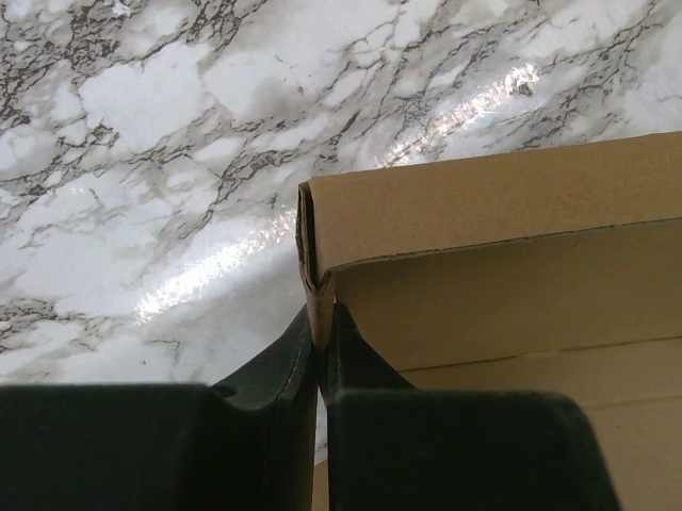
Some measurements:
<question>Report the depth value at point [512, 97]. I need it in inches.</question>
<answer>7.8</answer>
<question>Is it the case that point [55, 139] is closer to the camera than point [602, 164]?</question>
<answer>No.</answer>
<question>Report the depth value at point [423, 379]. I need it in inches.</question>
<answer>8.1</answer>
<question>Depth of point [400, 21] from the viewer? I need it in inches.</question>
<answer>7.7</answer>
